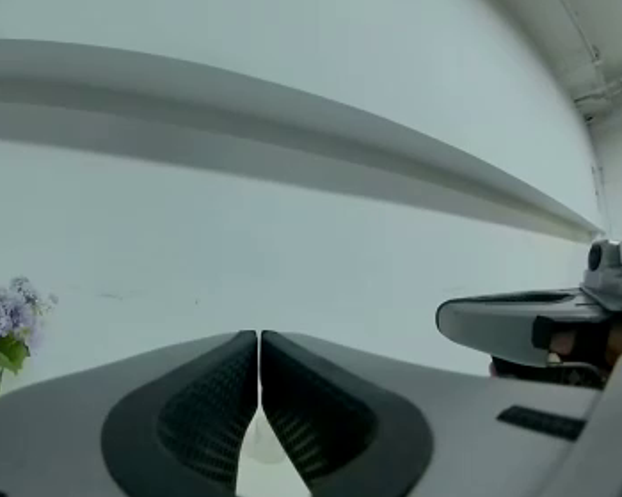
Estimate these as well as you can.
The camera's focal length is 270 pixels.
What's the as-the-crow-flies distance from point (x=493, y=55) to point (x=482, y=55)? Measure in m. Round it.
0.17 meters
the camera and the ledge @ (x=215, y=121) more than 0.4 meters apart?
Yes
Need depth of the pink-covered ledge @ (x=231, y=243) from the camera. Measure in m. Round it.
No pink-covered ledge in this image
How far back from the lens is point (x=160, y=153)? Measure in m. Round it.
0.48 meters
